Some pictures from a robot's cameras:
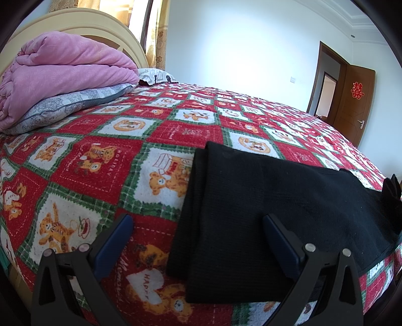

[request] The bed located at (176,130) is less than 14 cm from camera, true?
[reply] No.
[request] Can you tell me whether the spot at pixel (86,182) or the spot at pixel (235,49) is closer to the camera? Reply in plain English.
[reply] Comparing the spot at pixel (86,182) with the spot at pixel (235,49), the nearer to the camera is the spot at pixel (86,182).
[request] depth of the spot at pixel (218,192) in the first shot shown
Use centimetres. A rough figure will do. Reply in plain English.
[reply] From where the picture was taken, the spot at pixel (218,192) in the first shot shown is about 11 cm away.
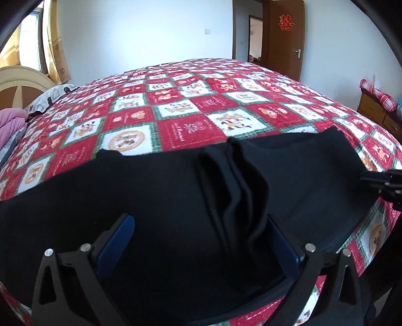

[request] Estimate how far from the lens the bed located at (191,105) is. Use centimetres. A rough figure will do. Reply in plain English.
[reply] From where the picture was taken, the bed located at (191,105) is about 29 cm away.
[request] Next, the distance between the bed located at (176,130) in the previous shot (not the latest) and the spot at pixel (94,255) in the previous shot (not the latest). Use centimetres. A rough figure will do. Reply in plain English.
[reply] The straight-line distance between the bed located at (176,130) in the previous shot (not the latest) and the spot at pixel (94,255) in the previous shot (not the latest) is 19 cm.
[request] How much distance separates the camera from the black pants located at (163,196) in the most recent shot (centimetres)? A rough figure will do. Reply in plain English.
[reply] The distance from the camera to the black pants located at (163,196) in the most recent shot is 12 cm.
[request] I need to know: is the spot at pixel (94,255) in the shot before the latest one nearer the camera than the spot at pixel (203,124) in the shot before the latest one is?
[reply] Yes.
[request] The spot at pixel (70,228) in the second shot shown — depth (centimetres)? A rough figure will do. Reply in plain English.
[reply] The spot at pixel (70,228) in the second shot shown sits 9 cm from the camera.
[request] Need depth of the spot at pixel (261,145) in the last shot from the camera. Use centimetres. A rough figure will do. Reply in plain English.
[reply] The distance from the camera to the spot at pixel (261,145) in the last shot is 16 cm.
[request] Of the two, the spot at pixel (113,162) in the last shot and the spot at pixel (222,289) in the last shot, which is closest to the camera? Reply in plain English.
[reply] Looking at the spot at pixel (113,162) in the last shot and the spot at pixel (222,289) in the last shot, what sits nearer the lens is the spot at pixel (222,289) in the last shot.
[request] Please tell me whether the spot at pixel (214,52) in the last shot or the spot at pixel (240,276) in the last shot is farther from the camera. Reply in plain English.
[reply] In terms of distance to the camera, between the spot at pixel (214,52) in the last shot and the spot at pixel (240,276) in the last shot the larger belongs to the spot at pixel (214,52) in the last shot.
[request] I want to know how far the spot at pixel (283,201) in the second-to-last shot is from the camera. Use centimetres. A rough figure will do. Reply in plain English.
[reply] Seen from the camera, the spot at pixel (283,201) in the second-to-last shot lies at a depth of 11 cm.
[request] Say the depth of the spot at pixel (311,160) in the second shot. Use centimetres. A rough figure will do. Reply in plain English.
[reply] The spot at pixel (311,160) in the second shot is at a depth of 15 cm.
